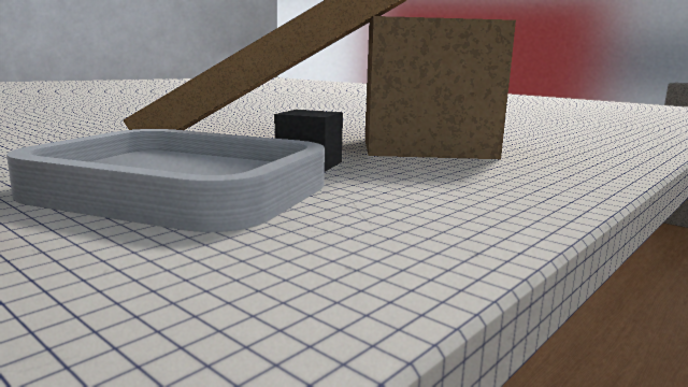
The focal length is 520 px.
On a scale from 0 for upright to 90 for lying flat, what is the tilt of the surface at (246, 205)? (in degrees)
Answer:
0°
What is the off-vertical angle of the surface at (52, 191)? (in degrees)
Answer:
0°
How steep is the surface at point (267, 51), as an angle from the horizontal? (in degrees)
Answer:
90°
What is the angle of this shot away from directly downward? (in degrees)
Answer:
75°
